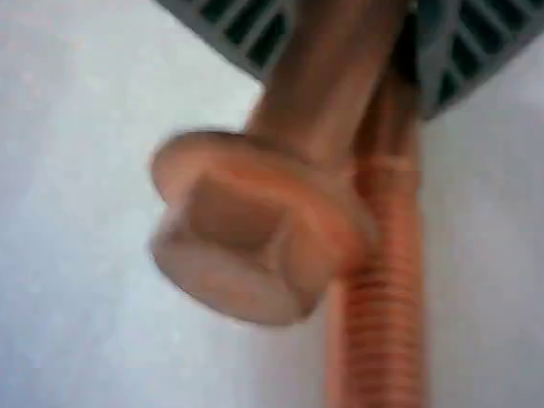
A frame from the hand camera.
* **estimated depth of the spot at (538, 147) (centimeters):** 12.5
* **estimated 3D distance, the spot at (71, 193) to the spot at (18, 159) (centimeters):** 1.7
* **the spot at (167, 46) distance from lens (centimeters):** 10.3
* **the spot at (18, 159) z-depth (centimeters):** 12.1
* **direct distance the spot at (538, 147)–the spot at (167, 46) (centimeters):** 10.6
* **lens-to-spot at (110, 152) distance (centimeters):** 12.1
* **camera range to the spot at (71, 193) (centimeters):** 12.9
